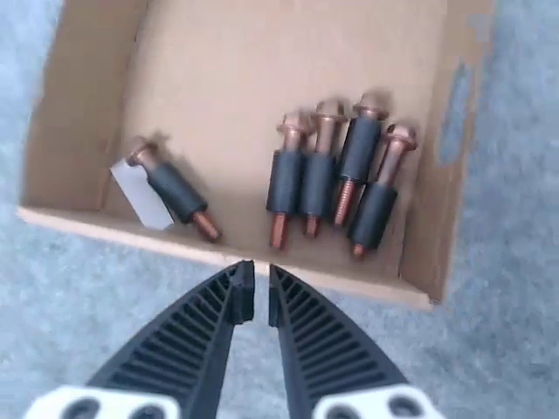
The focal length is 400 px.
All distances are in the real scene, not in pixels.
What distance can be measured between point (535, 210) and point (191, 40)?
0.721ft

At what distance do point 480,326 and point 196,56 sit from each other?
8.80 inches

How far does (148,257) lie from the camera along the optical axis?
0.765 ft

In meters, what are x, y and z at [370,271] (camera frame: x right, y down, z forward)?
(0.054, 0.038, 0.223)

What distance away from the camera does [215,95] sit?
9.42 inches

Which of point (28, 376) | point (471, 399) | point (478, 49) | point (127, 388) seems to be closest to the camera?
point (127, 388)

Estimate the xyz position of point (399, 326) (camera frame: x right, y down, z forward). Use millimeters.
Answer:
(68, 66, 218)

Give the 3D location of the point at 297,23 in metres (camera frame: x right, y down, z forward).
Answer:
(0.013, -0.108, 0.238)

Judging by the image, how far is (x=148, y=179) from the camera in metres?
0.226

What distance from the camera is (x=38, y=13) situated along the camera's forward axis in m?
0.254

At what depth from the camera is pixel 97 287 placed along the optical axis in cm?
23.5

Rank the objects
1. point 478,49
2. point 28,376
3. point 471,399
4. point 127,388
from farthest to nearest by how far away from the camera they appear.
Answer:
point 28,376 > point 471,399 > point 478,49 > point 127,388

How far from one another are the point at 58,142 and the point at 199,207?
0.248ft

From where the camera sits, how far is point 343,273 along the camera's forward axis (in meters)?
0.179

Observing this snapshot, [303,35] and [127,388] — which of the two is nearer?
[127,388]

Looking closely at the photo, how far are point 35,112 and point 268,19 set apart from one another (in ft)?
0.456

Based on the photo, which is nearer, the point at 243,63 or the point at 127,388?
the point at 127,388

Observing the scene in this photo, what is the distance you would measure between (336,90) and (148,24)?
121 mm

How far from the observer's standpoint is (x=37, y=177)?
0.604ft

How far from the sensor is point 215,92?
23.9cm

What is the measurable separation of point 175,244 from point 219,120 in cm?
10.0

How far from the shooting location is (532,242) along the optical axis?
21.5 centimetres
